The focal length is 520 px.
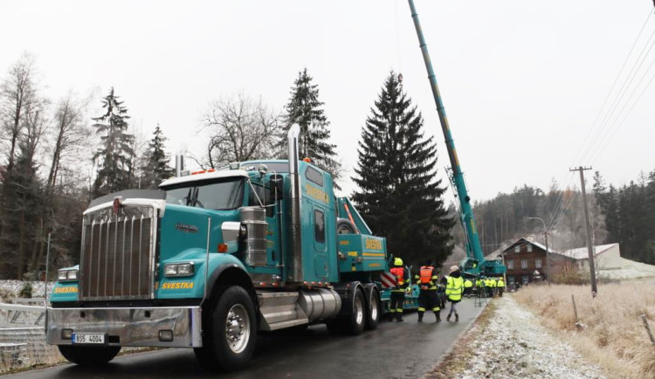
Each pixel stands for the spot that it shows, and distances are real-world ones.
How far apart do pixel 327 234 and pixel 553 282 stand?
5346 centimetres

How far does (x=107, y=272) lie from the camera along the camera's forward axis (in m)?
6.60

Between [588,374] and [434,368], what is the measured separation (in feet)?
8.13

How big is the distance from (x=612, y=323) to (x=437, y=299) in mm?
4645

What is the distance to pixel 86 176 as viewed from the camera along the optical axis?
3675 cm

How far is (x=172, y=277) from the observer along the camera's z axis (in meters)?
6.29

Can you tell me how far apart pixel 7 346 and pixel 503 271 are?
25154 millimetres

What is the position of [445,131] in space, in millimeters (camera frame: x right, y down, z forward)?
(6127, -3007, 27031)

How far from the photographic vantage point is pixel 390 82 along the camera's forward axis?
1586 inches

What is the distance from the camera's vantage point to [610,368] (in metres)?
8.12

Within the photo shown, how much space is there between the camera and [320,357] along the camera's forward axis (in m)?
7.99

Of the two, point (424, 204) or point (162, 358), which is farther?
point (424, 204)

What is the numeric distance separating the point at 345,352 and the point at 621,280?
2016 inches

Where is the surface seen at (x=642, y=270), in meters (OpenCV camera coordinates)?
(39.91, 10.24, 66.19)

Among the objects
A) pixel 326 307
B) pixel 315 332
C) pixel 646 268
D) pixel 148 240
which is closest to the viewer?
pixel 148 240

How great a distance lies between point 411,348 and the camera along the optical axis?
8734 millimetres

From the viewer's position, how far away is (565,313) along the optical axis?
54.3 ft

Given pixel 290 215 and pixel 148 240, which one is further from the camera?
pixel 290 215

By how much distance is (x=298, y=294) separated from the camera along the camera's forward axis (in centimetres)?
884

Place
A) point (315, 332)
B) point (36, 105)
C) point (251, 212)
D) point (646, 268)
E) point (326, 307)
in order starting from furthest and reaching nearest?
point (646, 268)
point (36, 105)
point (315, 332)
point (326, 307)
point (251, 212)

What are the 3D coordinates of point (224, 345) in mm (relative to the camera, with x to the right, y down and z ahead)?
(-1252, 1886, 6316)

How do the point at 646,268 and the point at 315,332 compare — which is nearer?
the point at 315,332

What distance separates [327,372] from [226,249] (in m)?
2.17
